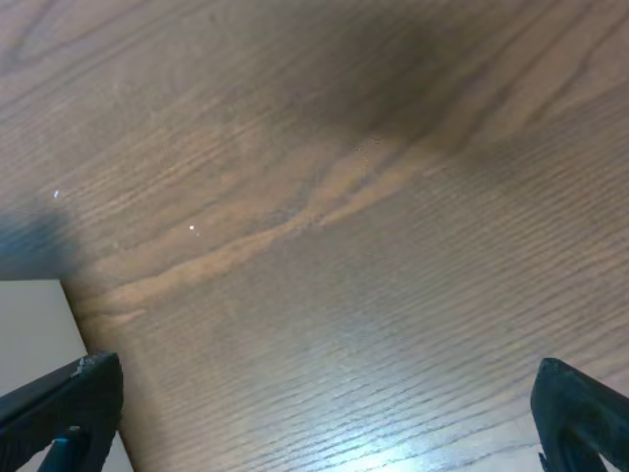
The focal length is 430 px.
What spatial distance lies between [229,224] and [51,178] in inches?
6.31

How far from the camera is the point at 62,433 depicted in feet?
0.258

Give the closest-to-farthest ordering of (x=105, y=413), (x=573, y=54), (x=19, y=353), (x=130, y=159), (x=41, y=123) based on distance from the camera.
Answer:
(x=105, y=413), (x=573, y=54), (x=19, y=353), (x=130, y=159), (x=41, y=123)

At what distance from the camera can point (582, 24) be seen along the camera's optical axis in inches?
9.64

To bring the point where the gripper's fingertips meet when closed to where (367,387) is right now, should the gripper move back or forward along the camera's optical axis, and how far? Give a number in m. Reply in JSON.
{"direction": "forward", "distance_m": 0.169}

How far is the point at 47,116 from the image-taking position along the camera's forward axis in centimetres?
34.4

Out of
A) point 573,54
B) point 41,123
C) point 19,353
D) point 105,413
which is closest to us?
point 105,413

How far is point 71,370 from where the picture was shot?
8.1cm

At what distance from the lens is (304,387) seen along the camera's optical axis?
27.4 centimetres

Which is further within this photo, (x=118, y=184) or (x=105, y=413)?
(x=118, y=184)

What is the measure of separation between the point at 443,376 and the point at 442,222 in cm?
9.3

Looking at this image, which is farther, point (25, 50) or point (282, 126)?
point (25, 50)

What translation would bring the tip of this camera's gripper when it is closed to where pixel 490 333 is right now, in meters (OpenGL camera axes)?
(0.102, -0.023, -0.152)

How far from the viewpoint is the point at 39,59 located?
350 mm

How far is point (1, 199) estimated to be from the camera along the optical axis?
350 millimetres

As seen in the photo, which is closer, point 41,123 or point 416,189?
point 416,189

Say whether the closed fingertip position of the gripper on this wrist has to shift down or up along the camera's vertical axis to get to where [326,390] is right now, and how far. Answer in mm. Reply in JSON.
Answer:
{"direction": "down", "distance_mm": 63}

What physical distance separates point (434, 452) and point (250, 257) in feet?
0.545

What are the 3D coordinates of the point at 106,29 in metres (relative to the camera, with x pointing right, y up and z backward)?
(-0.163, 0.162, -0.334)

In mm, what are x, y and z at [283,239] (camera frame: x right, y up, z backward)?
(-20, -2, -284)

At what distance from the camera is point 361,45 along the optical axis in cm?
27.9

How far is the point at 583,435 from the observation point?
7.6 centimetres

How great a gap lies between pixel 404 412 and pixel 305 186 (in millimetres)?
154

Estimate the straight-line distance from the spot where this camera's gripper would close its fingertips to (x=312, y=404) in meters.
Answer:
0.192

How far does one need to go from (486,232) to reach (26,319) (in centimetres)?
30.1

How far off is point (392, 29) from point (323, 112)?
0.228 ft

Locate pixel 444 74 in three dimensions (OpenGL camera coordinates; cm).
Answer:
(8.2, 10.2, -26.4)
